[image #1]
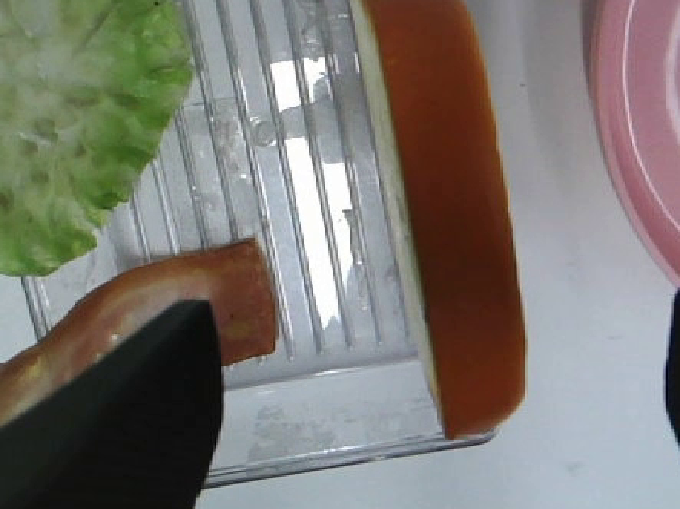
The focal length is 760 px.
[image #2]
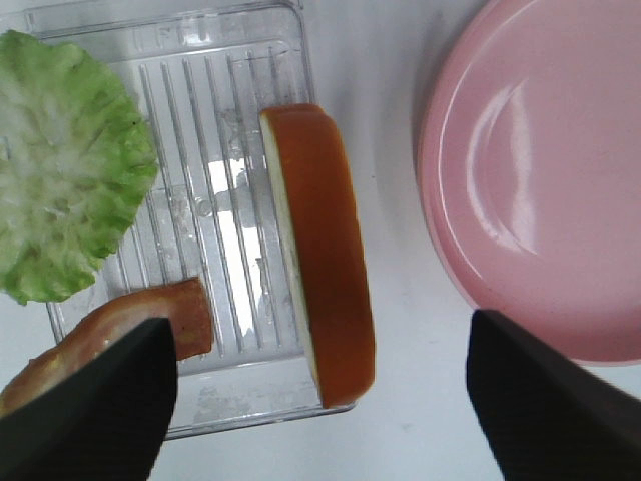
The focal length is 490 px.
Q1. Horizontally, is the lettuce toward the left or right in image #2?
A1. left

